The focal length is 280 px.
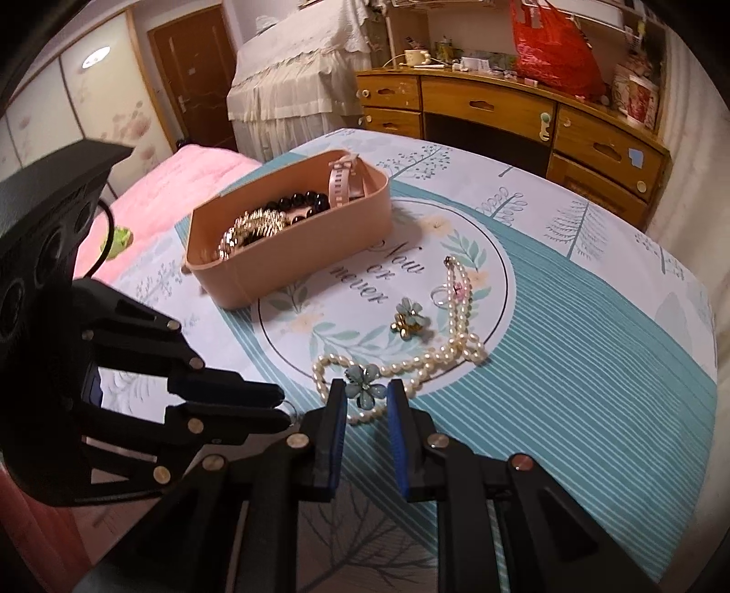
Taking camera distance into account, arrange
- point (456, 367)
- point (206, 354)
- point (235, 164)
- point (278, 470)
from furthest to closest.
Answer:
point (235, 164)
point (206, 354)
point (456, 367)
point (278, 470)

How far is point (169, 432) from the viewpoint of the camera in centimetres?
8.4

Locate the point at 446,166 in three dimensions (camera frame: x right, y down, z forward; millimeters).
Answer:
(100, -182, 301)

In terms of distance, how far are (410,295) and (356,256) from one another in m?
0.060

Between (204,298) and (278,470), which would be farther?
(204,298)

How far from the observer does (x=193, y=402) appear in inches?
4.38

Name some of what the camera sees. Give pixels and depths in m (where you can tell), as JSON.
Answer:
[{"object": "pearl necklace", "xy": [438, 353]}, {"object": "pale blue flower charm", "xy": [363, 382], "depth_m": 0.138}, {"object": "wooden dresser", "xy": [501, 110], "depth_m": 0.604}, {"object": "tablecloth", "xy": [592, 364], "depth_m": 0.134}, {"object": "loose flower earring", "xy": [409, 319], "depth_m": 0.164}]

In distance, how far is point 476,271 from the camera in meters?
0.193

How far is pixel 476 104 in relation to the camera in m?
0.650

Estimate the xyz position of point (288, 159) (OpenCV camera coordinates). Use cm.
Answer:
(-12.7, -25.0, 39.1)

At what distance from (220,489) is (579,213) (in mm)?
354

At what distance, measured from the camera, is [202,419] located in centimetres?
10.0

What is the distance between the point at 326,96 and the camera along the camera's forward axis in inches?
38.01

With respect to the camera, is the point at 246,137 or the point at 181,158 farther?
the point at 246,137

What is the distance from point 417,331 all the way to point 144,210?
1189mm

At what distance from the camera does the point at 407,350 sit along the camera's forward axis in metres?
0.165

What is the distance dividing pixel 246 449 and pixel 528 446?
15.8 centimetres

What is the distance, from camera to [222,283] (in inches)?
7.19
